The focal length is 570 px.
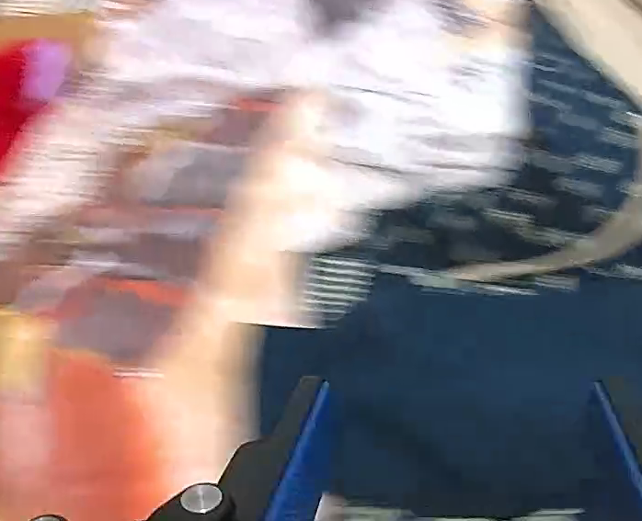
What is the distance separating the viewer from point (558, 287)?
0.286 meters

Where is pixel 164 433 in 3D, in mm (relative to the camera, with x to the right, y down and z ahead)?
(-75, 78, 246)

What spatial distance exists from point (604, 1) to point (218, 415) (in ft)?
1.327

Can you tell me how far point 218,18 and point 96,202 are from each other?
205 mm

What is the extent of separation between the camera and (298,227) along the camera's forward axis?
0.322 meters

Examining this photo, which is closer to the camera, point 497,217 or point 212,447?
point 212,447

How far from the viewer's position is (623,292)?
0.893 ft

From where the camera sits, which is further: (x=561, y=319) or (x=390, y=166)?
(x=390, y=166)

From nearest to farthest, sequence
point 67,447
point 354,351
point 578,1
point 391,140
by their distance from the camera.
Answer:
1. point 67,447
2. point 354,351
3. point 391,140
4. point 578,1

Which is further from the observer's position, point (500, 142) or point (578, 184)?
point (500, 142)

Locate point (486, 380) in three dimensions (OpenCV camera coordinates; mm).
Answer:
(82, 62, 273)

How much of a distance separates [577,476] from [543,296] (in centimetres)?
10.1

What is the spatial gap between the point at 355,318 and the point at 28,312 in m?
0.168

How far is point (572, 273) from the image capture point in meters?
0.284

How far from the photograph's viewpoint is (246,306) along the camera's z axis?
0.303 m

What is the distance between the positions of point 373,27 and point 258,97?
0.467 ft

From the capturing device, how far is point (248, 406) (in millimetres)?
271

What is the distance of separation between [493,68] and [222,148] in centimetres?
19.1

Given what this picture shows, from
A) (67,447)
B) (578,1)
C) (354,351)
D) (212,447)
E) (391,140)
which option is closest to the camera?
(67,447)

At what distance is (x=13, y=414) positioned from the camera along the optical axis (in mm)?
218

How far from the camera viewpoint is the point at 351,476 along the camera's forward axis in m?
0.253

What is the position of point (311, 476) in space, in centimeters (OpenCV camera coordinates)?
(-0.3, 3.9, 9.9)

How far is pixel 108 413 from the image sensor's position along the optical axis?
0.237m
